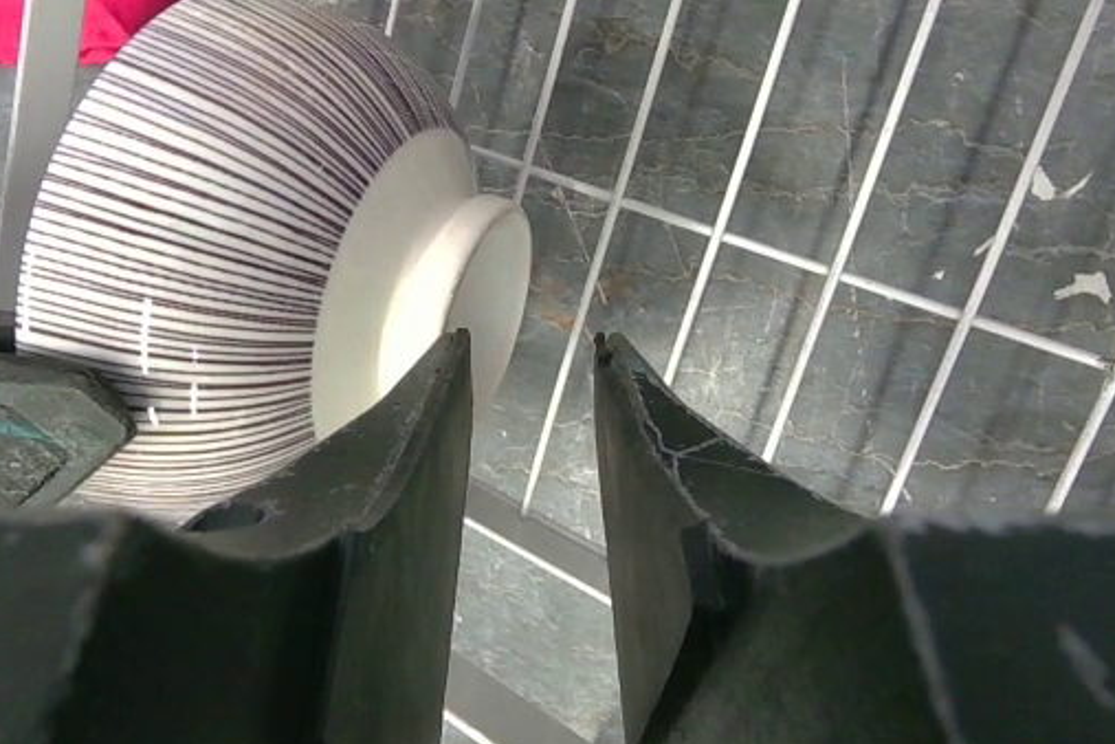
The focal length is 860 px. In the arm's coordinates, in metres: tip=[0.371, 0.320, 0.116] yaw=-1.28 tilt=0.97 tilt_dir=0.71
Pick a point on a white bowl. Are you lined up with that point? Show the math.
White bowl: at (265, 227)
Spot straight below the gripper: (720, 312)
Gap right in the picture ~ -0.030 m
Gap up in the picture ~ 0.024 m
Picture right, in the arm's axes = (cos(yaw), sin(yaw)) = (cos(-1.28), sin(-1.28)) = (0.287, -0.958)
Picture up, in the arm's axes = (-sin(yaw), cos(yaw)) = (0.958, 0.287)
Move = gap right * picture right + gap up * picture up = -0.030 * (0.287, -0.958) + 0.024 * (0.958, 0.287) = (0.014, 0.036) m
Target = tip + move = (0.371, 0.320) + (0.014, 0.036) = (0.385, 0.356) m
Distance to move = sqrt(0.014**2 + 0.036**2) = 0.039 m
Lined up (within 0.02 m)? 0.039 >= 0.02, so no
